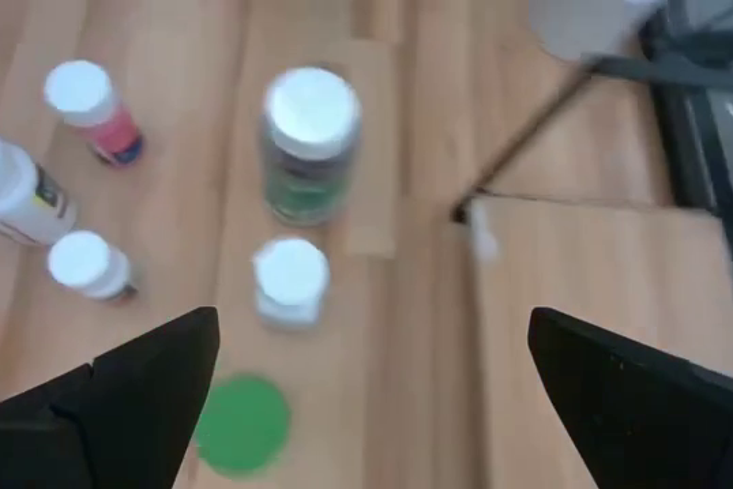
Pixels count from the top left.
For pointing straight at the green-capped bottle at pixel (240, 422), is the needed shift up or down in the camera frame?
Answer: Down.
Advance the TCP 10 cm along its approach direction: would it remain short of the green-capped bottle at pixel (240, 422)?
Answer: Nope.
Need the left-right offset of the green-capped bottle at pixel (240, 422) wrt the fingertips.
Answer: Left: 5.8 cm.
